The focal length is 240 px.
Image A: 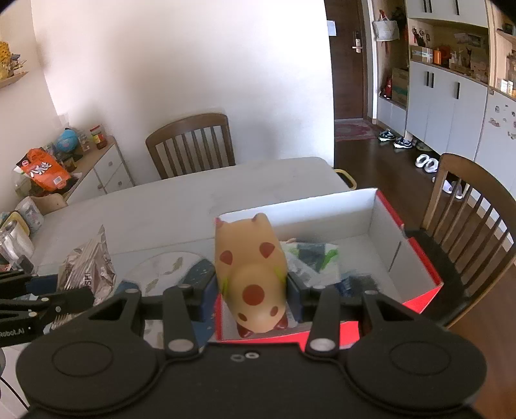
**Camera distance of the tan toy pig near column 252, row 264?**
13 cm

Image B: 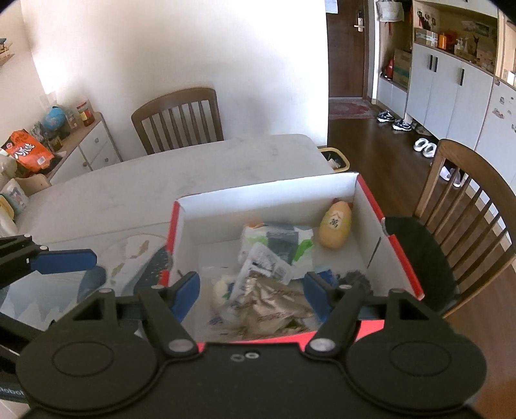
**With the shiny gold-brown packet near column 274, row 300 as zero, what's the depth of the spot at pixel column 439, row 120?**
121 cm

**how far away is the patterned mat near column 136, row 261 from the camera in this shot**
42 cm

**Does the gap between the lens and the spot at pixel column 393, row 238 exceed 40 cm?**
nope

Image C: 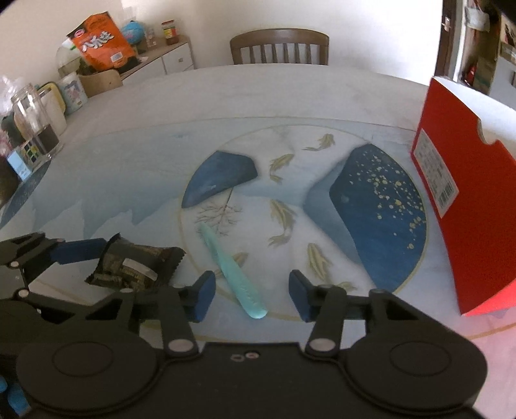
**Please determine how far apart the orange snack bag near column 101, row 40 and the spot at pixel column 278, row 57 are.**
80 cm

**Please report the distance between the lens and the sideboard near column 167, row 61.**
83 cm

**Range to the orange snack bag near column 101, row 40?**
49 cm

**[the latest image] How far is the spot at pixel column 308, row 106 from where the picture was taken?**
34 cm

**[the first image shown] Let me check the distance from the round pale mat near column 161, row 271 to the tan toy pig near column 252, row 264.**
39 cm

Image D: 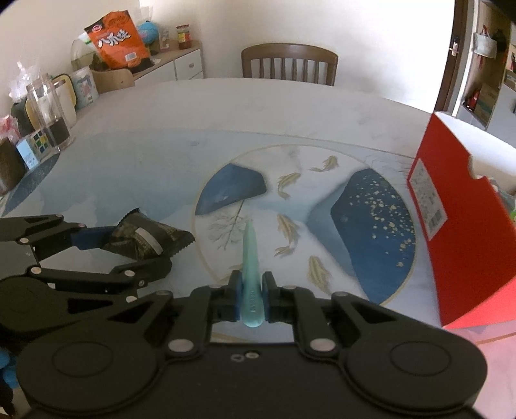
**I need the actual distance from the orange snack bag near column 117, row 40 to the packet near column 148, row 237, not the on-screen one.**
79 cm

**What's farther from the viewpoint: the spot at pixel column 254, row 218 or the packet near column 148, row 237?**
the spot at pixel column 254, row 218

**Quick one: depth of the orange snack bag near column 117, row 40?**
53 cm

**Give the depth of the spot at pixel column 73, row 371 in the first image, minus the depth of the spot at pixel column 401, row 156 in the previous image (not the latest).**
-21 cm

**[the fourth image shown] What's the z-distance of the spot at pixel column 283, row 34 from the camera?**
91 cm

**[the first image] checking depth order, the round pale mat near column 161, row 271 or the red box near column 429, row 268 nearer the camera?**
the red box

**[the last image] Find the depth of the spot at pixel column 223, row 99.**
46 cm

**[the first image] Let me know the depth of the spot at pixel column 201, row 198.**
63 cm

